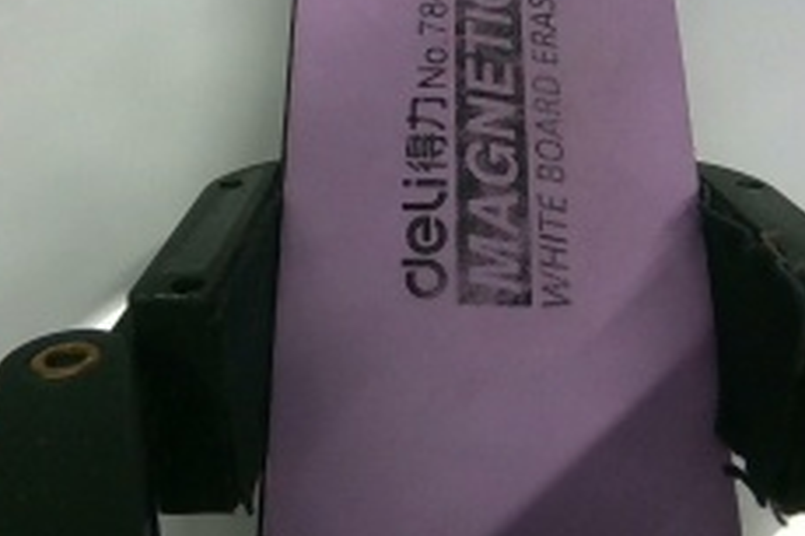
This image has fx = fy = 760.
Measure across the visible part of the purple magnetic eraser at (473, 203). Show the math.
Actual size ≈ 4.6 cm
Endpoints: (285, 203), (694, 203)
Size in the image = 694 - 285 = 409 px
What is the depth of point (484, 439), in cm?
7.7
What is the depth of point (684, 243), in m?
0.083
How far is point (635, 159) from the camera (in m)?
0.086
